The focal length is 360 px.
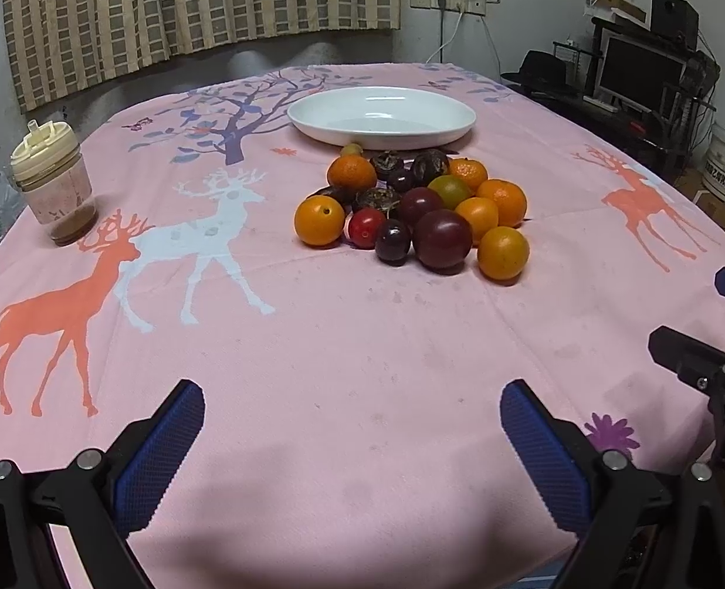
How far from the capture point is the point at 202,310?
222 mm

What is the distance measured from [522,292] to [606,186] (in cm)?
25.6

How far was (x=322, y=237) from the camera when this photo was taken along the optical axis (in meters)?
0.26

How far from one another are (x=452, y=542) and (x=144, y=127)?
2.397 feet

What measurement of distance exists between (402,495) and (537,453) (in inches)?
3.01

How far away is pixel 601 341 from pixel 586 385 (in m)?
0.04

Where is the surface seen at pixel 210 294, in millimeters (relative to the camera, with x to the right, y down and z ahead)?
(-104, 1, 233)

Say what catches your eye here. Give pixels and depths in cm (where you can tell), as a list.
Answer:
- lidded jar [54,191]: 24.7 cm
- empty white plate [382,118]: 49.0 cm
- pink deer-print cloth [297,338]: 20.7 cm
- monitor [640,71]

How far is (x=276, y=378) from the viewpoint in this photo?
187mm

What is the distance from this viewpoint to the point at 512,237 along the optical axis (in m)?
0.23

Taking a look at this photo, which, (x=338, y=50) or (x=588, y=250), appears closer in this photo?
(x=588, y=250)

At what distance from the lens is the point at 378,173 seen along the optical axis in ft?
1.15

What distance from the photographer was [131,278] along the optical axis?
0.24 m

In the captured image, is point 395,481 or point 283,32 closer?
point 395,481

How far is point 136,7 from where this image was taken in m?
0.65

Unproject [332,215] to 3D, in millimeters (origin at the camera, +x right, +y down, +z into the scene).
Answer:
(-21, -56, 252)

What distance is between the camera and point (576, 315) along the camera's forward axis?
8.35 inches

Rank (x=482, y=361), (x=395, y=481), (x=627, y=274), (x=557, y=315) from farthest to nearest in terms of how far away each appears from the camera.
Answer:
(x=627, y=274), (x=557, y=315), (x=482, y=361), (x=395, y=481)
